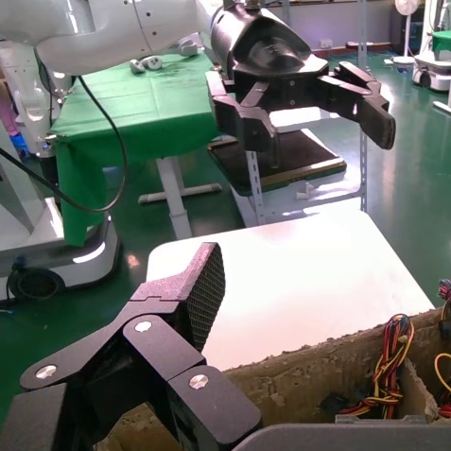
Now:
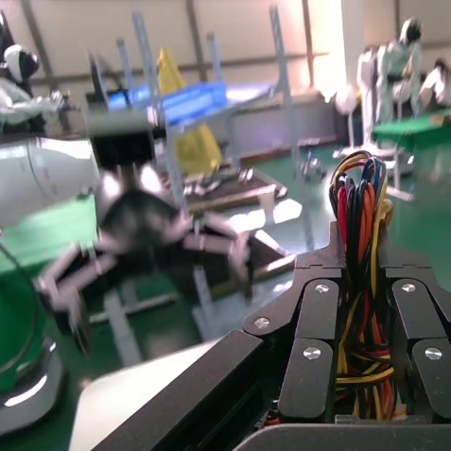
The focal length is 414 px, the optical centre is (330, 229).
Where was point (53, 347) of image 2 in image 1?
[109, 219]
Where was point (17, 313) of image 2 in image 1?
[85, 177]
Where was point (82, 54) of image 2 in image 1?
out of view
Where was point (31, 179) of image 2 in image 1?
[133, 15]
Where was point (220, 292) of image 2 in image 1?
[271, 183]
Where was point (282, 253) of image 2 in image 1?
[333, 154]
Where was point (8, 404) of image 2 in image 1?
[75, 260]
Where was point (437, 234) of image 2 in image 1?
out of view
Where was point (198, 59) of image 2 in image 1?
out of view
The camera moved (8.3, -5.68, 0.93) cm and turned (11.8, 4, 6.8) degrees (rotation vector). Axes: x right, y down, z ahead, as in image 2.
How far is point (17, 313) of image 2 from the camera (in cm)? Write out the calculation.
Same point in image 1: (85, 177)
Lens distortion: too large to triangulate
Depth ≈ 127.5 cm
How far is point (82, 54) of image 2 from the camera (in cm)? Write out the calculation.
Same point in image 1: out of view, so can't triangulate
Depth ≈ 430.3 cm
